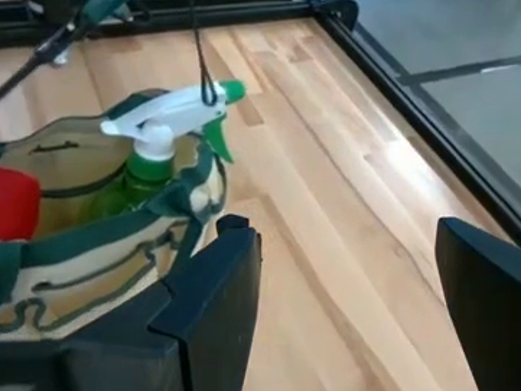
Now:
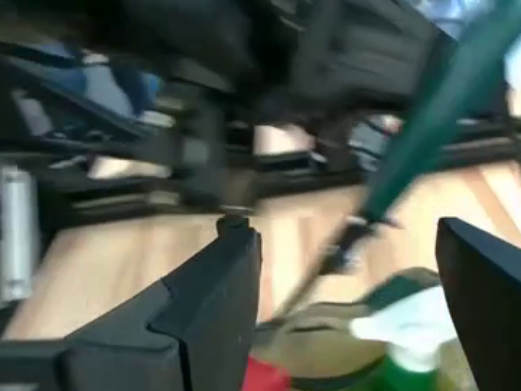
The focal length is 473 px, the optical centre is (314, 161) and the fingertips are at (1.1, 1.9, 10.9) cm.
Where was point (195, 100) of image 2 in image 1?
out of view
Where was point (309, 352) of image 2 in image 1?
[58, 168]
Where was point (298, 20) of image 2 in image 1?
out of view
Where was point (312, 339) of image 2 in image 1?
[60, 157]
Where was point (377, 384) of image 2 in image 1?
[123, 179]
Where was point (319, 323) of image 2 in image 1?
[65, 142]
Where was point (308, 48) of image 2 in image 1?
out of view
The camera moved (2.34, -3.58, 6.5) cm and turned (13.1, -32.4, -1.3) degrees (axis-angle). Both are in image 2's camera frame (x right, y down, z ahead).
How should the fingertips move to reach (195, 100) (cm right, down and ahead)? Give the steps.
Same point in image 1: out of view, so can't triangulate
Estimated depth ≈ 17.6 cm
Right of the camera = (x - centre x) * depth / focal length = (195 - 314) * 17.6 / 473 = -4.4 cm
Down from the camera = (y - centre y) * depth / focal length = (100 - 161) * 17.6 / 473 = -2.3 cm
Offset = (right, down, depth) - fingertips = (-4.4, -2.3, 17.6) - (1.1, 1.9, 10.9) = (-5.5, -4.2, 6.7) cm
Would the fingertips close on that exact spot? no
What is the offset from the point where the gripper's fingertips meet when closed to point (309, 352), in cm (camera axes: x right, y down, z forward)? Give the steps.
Same point in image 1: (58, 168)
Lens distortion: small
Corrected for the turn = (58, 168) rotated by (-13.1, 32.4, 1.3) degrees = (344, 271)
Disparity in y = 271 - 352 = -81 px
Pixels from centre = 271 - 161 = 110 px
Depth = (focal length * move down - pixels from centre * move ahead) / disparity = (473 * (-3.58) - 110 * 6.5) / (-81) = (-1693.34 - 715) / (-81) = -2408.34 / (-81) = 29.7 cm
Right of the camera = (x - centre x) * depth / focal length = (309 - 314) * 29.7 / 473 = -0.3 cm
Down from the camera = (y - centre y) * depth / focal length = (352 - 161) * 29.7 / 473 = 12.0 cm
Offset = (right, down, depth) - fingertips = (-0.3, 12.0, 29.7) - (1.1, 1.9, 10.9) = (-1.4, 10.1, 18.8) cm
Would the fingertips close on that exact spot? no
